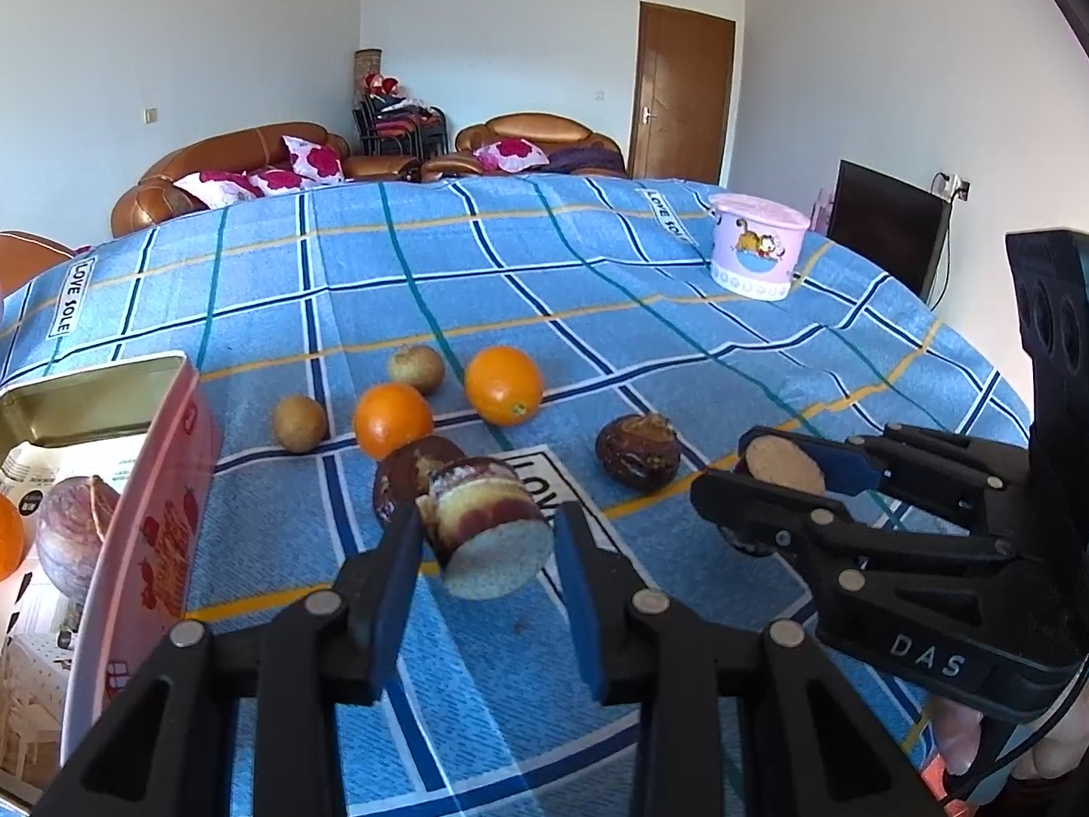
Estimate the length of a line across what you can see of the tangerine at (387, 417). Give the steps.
Physical span ≈ 3.2 cm
Edge pixels: (355, 435), (423, 398)
Span in the image = √((423 − 355)² + (435 − 398)²) = 77 px
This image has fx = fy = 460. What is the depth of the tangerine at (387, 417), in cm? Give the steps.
Distance = focal length × physical span ÷ span in the image = 460 × 3.2 ÷ 77 = 19.1 cm
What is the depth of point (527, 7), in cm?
295.6
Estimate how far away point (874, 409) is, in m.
0.235
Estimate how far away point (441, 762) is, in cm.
9.7
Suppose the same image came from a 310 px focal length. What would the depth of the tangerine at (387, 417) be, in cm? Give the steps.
Distance = focal length × physical span ÷ span in the image = 310 × 3.2 ÷ 77 = 12.9 cm
